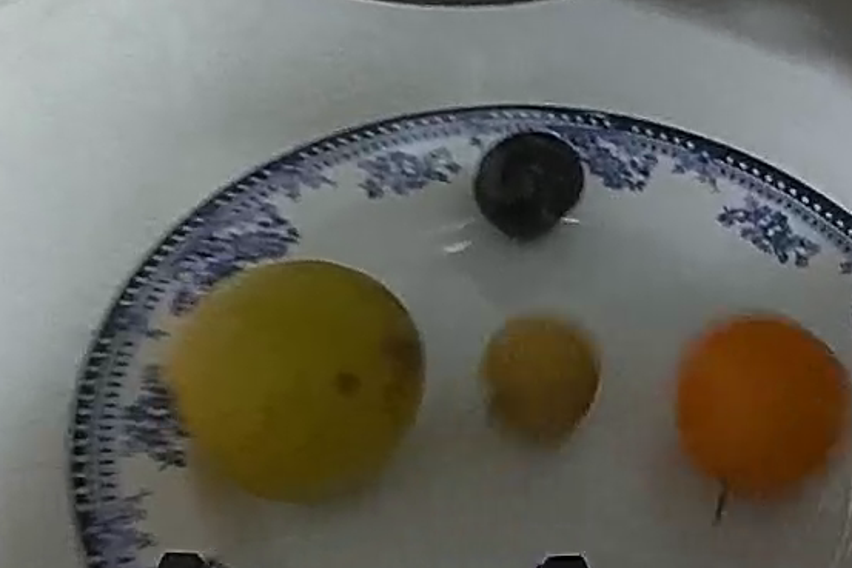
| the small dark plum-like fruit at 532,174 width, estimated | 3.0 cm |
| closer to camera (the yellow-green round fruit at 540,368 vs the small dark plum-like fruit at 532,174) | the yellow-green round fruit |
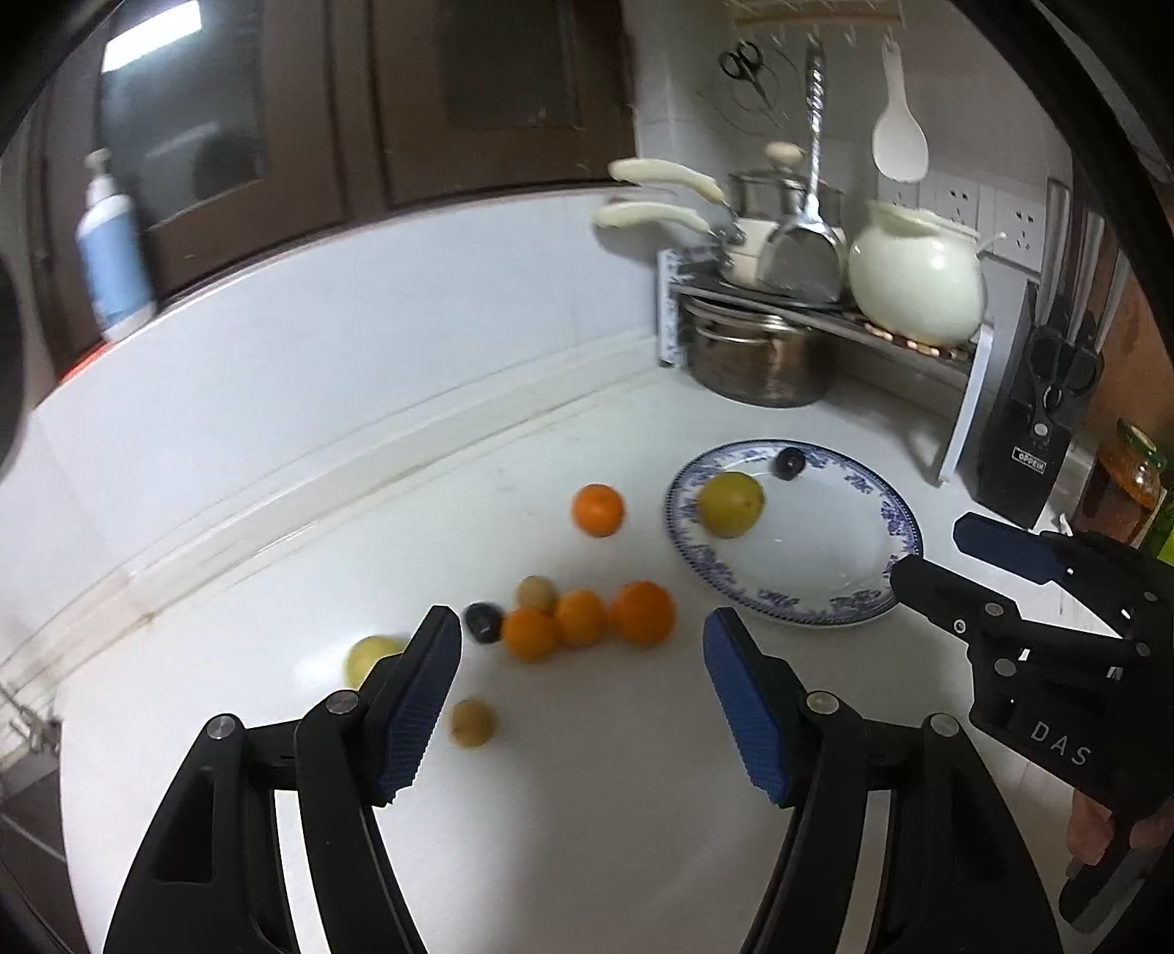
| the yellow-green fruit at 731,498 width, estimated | 5.1 cm |
